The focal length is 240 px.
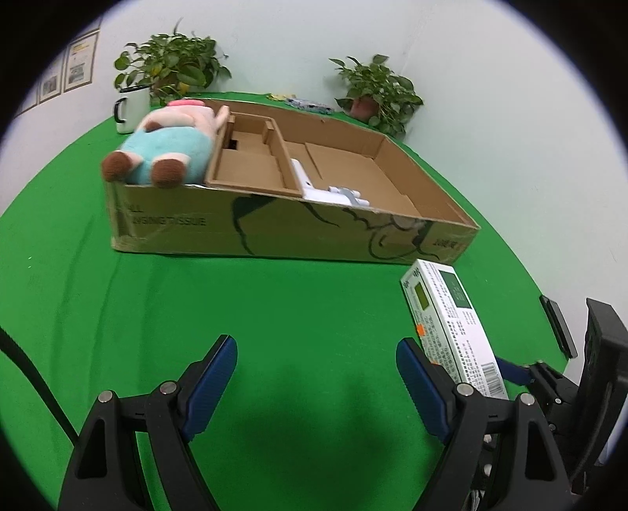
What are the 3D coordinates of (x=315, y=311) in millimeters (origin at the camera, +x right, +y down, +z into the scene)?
(-1, 34, 206)

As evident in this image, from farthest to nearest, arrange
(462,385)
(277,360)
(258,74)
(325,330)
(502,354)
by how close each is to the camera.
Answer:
(258,74)
(502,354)
(325,330)
(277,360)
(462,385)

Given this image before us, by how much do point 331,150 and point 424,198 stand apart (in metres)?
0.227

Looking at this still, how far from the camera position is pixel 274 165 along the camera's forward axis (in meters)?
0.257

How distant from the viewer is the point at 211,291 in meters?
0.185

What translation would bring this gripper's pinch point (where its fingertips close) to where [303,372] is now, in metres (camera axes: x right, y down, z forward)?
(-0.010, 0.039, 0.035)

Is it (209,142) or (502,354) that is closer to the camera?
(209,142)

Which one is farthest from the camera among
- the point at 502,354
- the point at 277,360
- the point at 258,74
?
the point at 258,74

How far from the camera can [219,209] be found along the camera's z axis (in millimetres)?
167

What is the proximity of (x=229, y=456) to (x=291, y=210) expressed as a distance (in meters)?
0.183

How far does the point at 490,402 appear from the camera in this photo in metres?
0.060

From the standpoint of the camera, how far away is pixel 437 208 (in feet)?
1.175

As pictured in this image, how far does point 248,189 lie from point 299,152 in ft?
1.027

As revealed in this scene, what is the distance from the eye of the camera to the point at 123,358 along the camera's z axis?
0.394ft

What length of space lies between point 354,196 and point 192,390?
0.984 ft

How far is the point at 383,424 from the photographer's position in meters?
0.153

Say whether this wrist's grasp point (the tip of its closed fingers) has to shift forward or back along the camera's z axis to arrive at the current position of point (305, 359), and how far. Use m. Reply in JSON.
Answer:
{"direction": "forward", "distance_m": 0.042}

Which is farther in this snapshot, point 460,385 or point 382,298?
point 382,298

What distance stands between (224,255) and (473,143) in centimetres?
88.6

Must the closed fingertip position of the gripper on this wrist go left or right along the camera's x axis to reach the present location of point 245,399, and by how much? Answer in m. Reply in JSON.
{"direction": "left", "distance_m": 0.047}

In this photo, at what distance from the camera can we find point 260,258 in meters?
0.225

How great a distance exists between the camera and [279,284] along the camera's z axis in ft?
0.699

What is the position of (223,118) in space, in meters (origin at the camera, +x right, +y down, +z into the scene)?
(-0.123, -0.201, 0.248)

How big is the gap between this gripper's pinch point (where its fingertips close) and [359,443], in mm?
93

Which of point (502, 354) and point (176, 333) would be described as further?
point (502, 354)

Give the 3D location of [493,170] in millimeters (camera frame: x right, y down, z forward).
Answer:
(577, -336, 577)

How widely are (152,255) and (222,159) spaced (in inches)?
5.00
